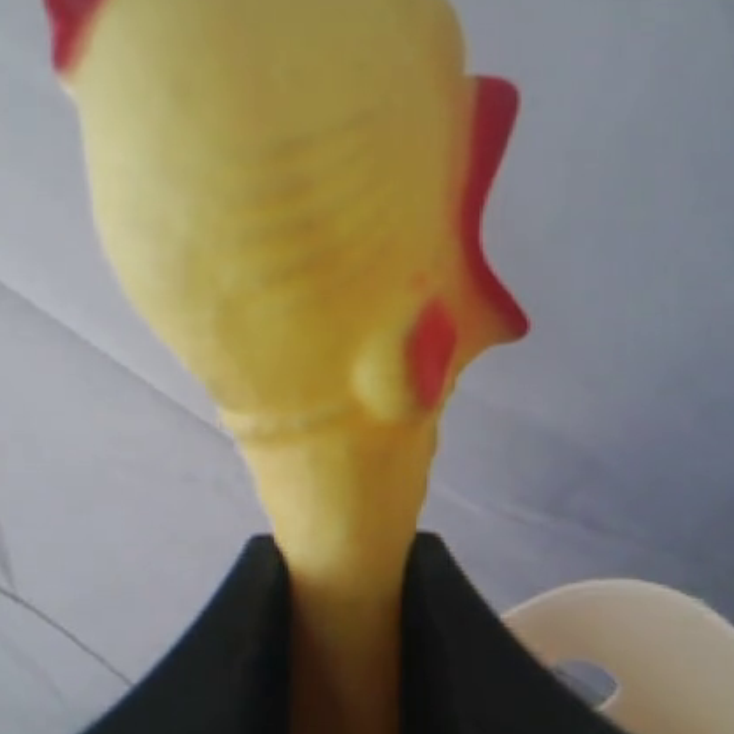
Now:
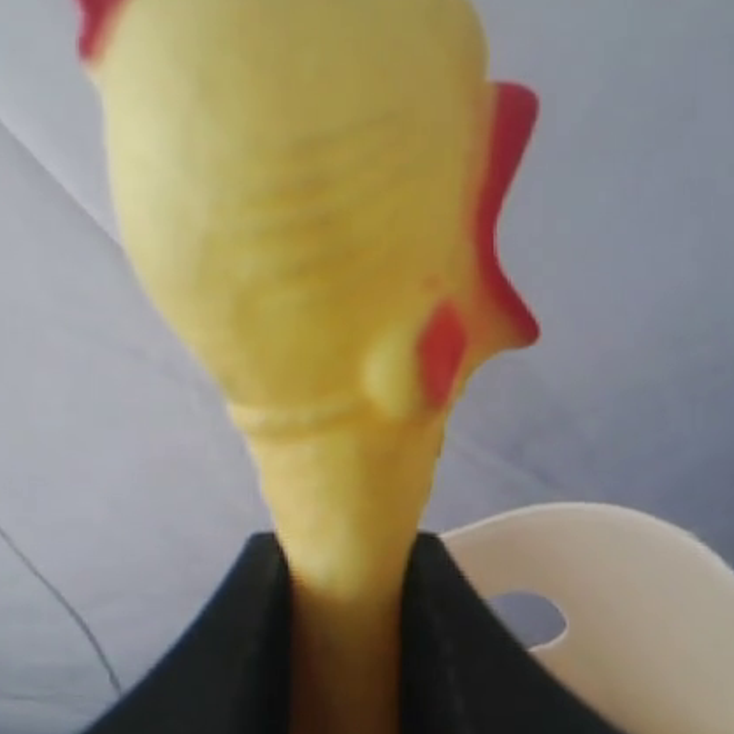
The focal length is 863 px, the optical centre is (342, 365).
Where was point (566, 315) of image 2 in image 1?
[578, 378]
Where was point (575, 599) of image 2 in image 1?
[624, 664]
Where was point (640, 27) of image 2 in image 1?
[588, 128]
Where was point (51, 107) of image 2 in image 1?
[84, 289]
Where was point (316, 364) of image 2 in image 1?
moved
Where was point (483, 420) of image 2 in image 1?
[522, 483]
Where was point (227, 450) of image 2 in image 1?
hidden
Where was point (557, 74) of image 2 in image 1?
[523, 180]
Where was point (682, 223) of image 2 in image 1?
[667, 282]
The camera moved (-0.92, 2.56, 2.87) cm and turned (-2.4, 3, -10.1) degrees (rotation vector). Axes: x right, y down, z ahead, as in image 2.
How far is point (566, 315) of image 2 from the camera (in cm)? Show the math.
In image 1: (578, 378)
Lens distortion: small
Corrected for the turn = (578, 378) rotated by (2.4, -3, 10.1) degrees = (527, 379)
Disparity in y = 379 − 315 = 64 px
Pixels from centre = 379 − 365 = 14 px
Depth = (focal length × move down − pixels from centre × move ahead) ÷ disparity = (863 × 2.56 − 14 × 2.87) ÷ 64 = (2209.28 − 40.18) ÷ 64 = 2169.1 ÷ 64 = 33.9 cm
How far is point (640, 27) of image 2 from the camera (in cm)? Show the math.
In image 1: (588, 128)
Lens distortion: small
Corrected for the turn = (588, 128) rotated by (2.4, -3, 10.1) degrees = (583, 136)
Disparity in y = 136 − 27 = 109 px
Pixels from centre = 136 − 365 = -229 px
Depth = (focal length × move down − pixels from centre × move ahead) ÷ disparity = (863 × 2.56 − (-229) × 2.87) ÷ 109 = (2209.28 − (-657.23)) ÷ 109 = 2866.51 ÷ 109 = 26.3 cm
